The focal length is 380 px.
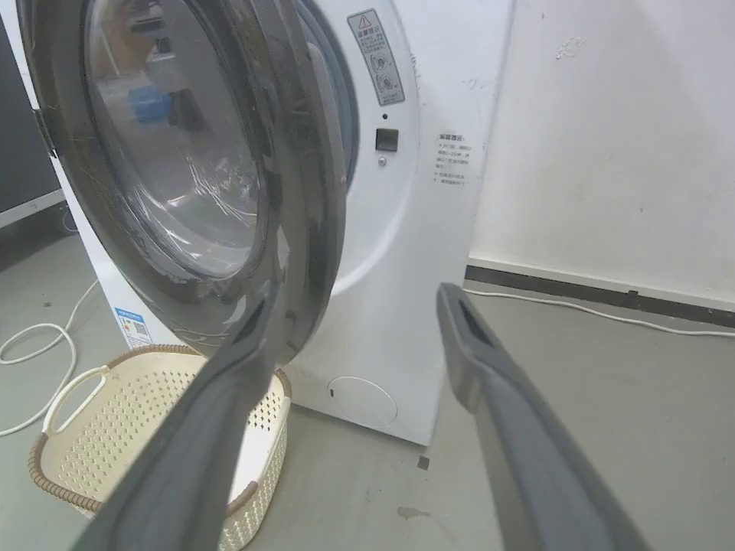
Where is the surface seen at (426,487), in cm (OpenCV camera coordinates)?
(8.7, 31.8, 56.1)

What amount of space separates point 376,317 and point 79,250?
1.14 m

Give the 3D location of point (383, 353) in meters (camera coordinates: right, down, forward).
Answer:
(0.020, 0.104, 0.504)

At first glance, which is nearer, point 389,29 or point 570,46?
point 389,29

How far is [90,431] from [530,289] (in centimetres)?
94.3

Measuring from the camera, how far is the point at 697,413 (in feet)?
2.20

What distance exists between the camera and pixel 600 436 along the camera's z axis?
63.6 centimetres

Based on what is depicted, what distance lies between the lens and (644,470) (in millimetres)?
585

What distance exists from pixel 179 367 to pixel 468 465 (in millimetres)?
484

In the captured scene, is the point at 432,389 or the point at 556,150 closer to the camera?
the point at 432,389

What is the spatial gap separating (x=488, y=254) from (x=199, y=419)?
0.96 meters

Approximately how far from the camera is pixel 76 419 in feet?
1.60

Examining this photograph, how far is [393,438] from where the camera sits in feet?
2.06

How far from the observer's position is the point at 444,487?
563mm

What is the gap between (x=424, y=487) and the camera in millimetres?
563

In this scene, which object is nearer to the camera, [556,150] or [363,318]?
[363,318]

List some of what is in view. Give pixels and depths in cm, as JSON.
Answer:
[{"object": "washing machine", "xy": [400, 306], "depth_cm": 45.1}, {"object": "white wall", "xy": [628, 115], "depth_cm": 71.7}]

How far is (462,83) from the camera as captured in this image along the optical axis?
0.31m
